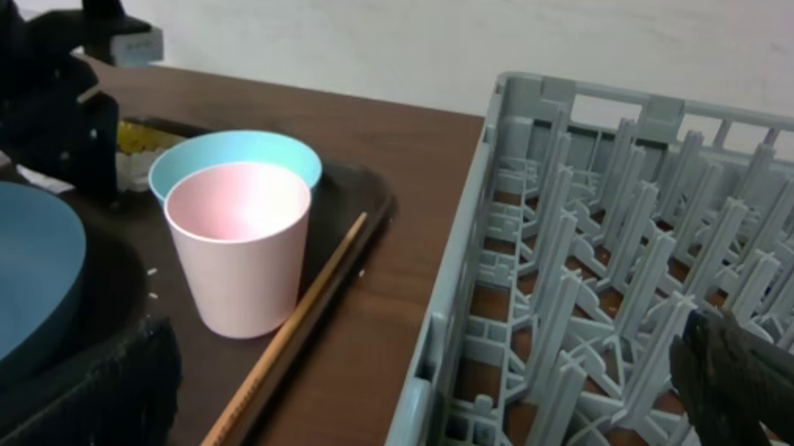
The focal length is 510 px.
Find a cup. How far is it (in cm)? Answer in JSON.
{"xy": [237, 204], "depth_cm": 30.3}
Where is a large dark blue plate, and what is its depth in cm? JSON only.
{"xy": [3, 235], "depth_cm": 32.3}
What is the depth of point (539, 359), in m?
0.269
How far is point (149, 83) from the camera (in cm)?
61.0
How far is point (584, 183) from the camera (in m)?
0.477
